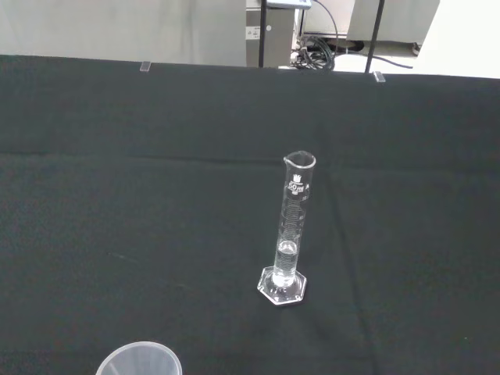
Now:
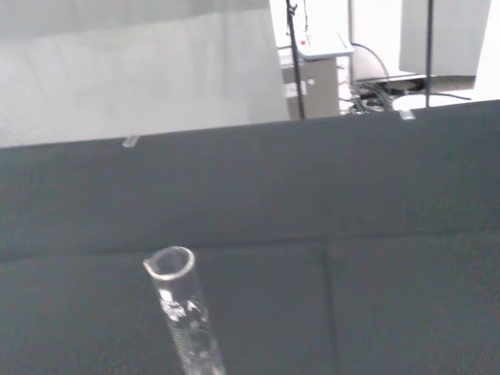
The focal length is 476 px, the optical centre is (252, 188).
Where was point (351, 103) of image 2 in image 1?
[297, 53]
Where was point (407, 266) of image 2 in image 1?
[387, 189]
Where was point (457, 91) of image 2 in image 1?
[389, 55]
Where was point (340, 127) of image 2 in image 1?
[325, 81]
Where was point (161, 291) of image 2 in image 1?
[295, 175]
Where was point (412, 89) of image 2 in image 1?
[351, 48]
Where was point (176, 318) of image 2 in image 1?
[296, 193]
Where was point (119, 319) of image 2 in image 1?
[182, 207]
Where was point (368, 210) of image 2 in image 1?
[357, 148]
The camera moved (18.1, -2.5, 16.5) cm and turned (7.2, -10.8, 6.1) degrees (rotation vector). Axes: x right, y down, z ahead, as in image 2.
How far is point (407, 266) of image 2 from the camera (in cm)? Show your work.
Match in image 1: (387, 189)
Lens distortion: small
Without the rotation = (387, 189) rotated by (-7.2, 10.8, -6.1) degrees = (495, 231)
Shift in x = 495 - 407 = 88 px
Pixels from centre = 495 - 252 = 243 px
Depth = (focal length × move right - pixels from centre × move ahead) / shift = (476 × 18.1 - 243 × 16.5) / 88 = (8615.6 - 4009.5) / 88 = 4606.1 / 88 = 52.3 cm
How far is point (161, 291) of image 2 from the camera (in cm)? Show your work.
Match in image 1: (295, 175)
Lens distortion: small
Without the rotation = (295, 175) rotated by (-7.2, 10.8, -6.1) degrees = (390, 226)
Shift in x = 390 - 161 = 229 px
Pixels from centre = 390 - 252 = 138 px
Depth = (focal length × move right - pixels from centre × move ahead) / shift = (476 × 18.1 - 138 × 16.5) / 229 = (8615.6 - 2277) / 229 = 6338.6 / 229 = 27.7 cm
